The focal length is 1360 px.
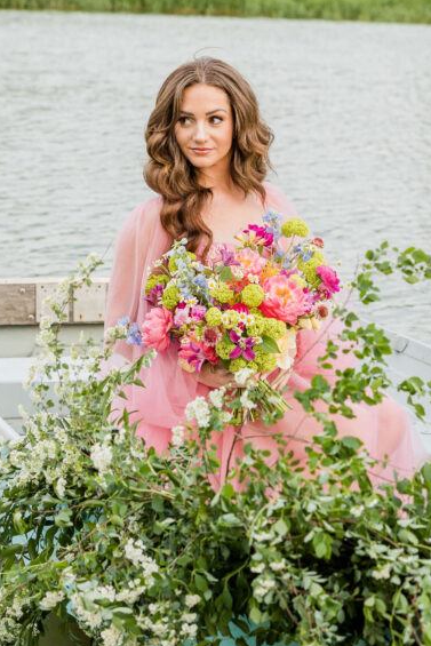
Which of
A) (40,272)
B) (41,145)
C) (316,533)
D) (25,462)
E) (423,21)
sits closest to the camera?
(316,533)

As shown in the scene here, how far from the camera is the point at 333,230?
12.0 m

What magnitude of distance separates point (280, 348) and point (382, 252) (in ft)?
1.30

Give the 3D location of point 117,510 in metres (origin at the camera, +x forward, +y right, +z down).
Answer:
(3.32, -0.24, 0.46)

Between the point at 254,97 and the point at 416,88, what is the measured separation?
62.3ft

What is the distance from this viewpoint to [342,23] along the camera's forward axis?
119 feet

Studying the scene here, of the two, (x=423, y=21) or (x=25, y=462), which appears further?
(x=423, y=21)

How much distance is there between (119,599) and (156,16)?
33.4 meters

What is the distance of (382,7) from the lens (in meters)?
37.7

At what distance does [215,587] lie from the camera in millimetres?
3216

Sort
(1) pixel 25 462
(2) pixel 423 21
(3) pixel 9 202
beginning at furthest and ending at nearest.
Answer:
(2) pixel 423 21
(3) pixel 9 202
(1) pixel 25 462

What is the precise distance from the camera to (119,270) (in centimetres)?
425

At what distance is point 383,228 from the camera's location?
40.3ft

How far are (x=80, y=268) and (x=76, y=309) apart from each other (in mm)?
3016

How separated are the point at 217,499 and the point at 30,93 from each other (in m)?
17.9

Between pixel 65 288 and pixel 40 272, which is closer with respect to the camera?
pixel 65 288

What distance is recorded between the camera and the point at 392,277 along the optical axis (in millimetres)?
10461

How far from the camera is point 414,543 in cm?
303

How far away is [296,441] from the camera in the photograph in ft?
12.7

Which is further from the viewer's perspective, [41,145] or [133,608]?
[41,145]

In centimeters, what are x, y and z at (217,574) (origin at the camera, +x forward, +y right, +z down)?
(326, 1, 60)

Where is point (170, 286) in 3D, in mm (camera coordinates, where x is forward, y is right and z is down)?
(3810, -125, -102)

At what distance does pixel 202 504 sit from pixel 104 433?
36cm
